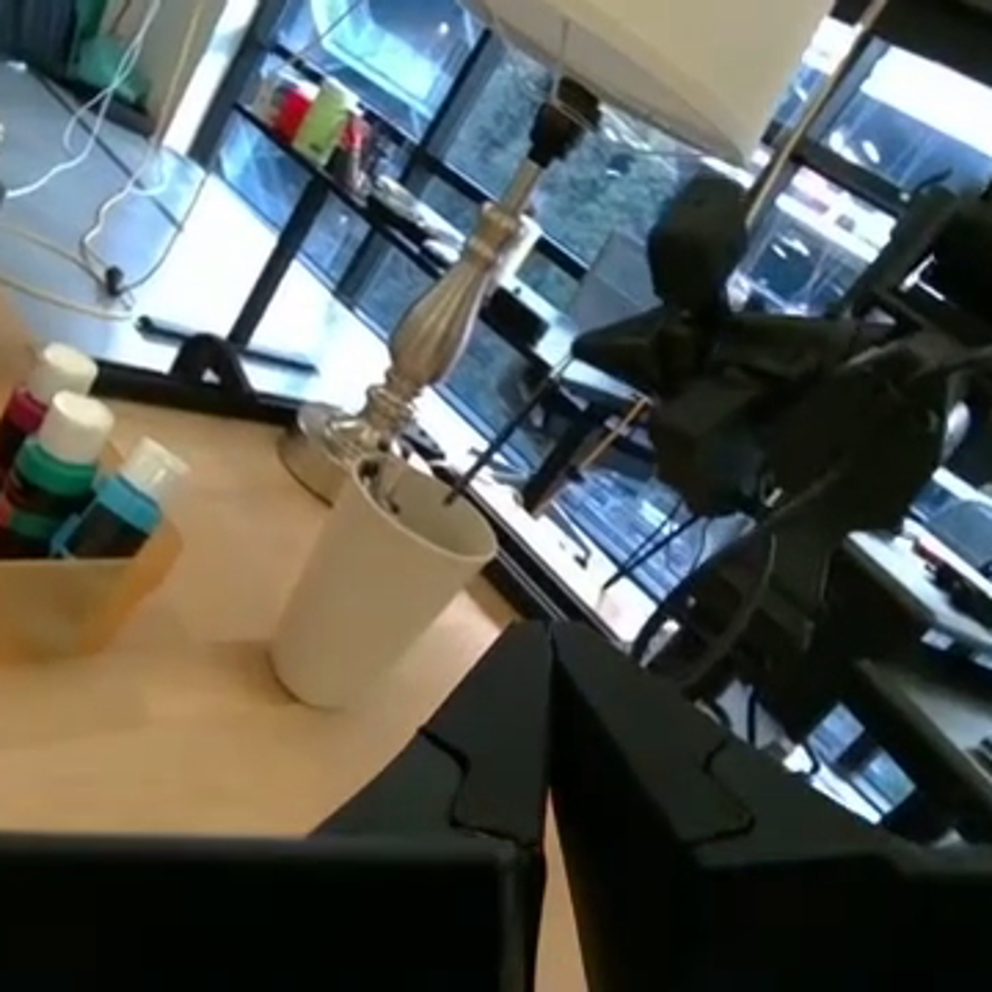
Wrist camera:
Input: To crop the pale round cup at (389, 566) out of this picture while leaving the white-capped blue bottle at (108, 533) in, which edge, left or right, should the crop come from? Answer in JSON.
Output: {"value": "right"}
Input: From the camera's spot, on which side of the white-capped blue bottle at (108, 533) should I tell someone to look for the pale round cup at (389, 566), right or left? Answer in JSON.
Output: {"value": "right"}
